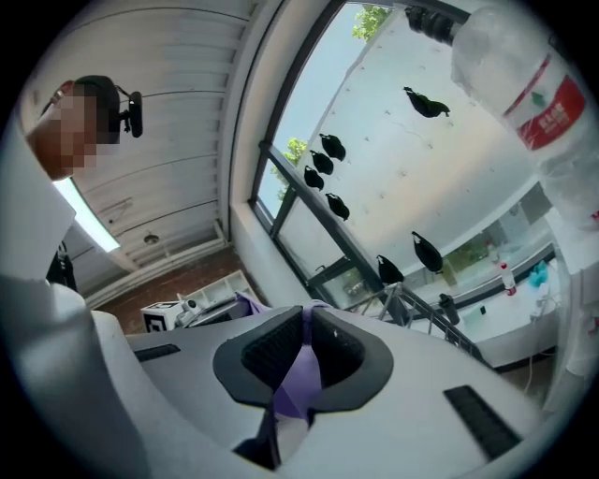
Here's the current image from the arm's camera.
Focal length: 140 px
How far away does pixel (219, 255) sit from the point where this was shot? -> 2.50 metres
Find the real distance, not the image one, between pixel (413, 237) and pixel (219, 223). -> 2.86 metres
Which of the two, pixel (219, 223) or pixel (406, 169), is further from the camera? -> pixel (219, 223)
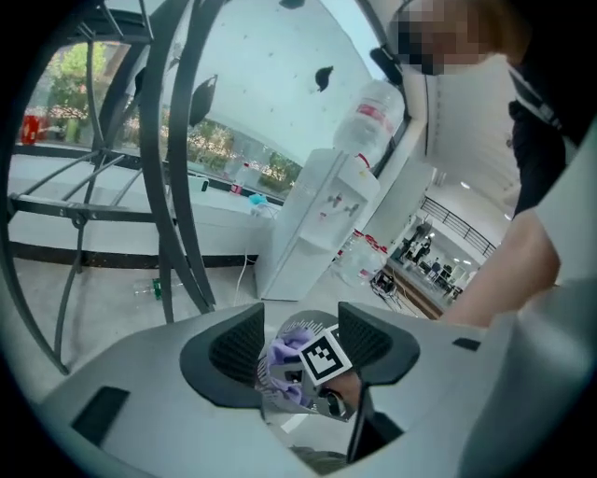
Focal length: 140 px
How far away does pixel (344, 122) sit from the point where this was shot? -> 0.53 metres
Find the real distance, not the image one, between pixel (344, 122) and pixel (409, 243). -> 4.41 metres
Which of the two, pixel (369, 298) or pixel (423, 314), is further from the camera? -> pixel (423, 314)
